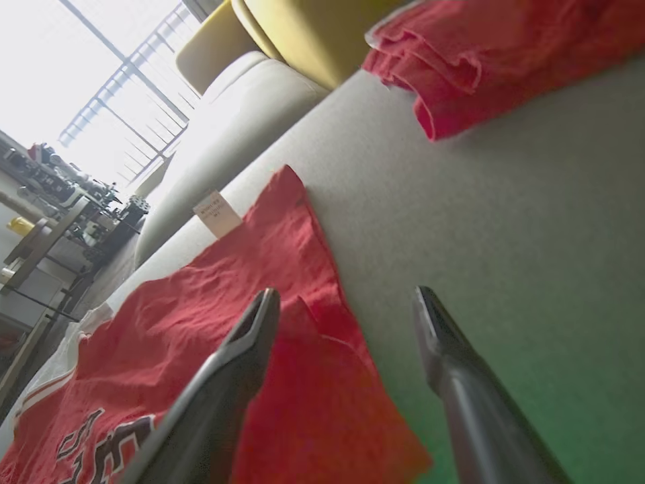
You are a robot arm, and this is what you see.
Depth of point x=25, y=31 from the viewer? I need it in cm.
318.6
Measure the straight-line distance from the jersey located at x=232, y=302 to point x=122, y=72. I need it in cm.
420.5
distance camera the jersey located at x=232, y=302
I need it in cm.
22.4
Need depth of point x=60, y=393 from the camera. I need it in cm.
32.3
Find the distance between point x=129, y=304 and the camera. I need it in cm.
29.1
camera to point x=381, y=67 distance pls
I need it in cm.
24.8
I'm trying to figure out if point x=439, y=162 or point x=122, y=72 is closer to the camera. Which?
point x=439, y=162
